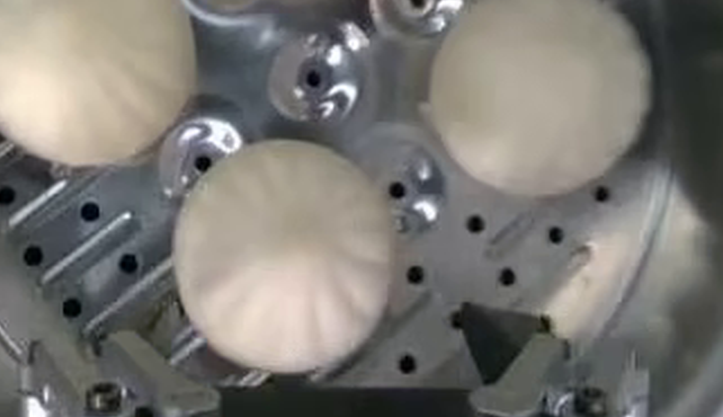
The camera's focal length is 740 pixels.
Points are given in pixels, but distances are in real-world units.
Prompt: what is distance between the point at (21, 98) and the point at (82, 93)
Reply in plain English.
Response: The real-world distance between the point at (21, 98) and the point at (82, 93) is approximately 20 mm.

Prompt: Give me the depth of the point at (84, 131). Reply in plain English.
Response: The point at (84, 131) sits 230 mm from the camera.

Prompt: How much further from the lens than the point at (82, 93) is the point at (271, 30)? Reply in plain English.
Response: The front-to-back separation from the point at (82, 93) back to the point at (271, 30) is 48 mm.

Prompt: Checking: how far is the point at (84, 278) from my camera right now? Reply in plain English.
Response: The camera sees the point at (84, 278) at a depth of 259 mm.

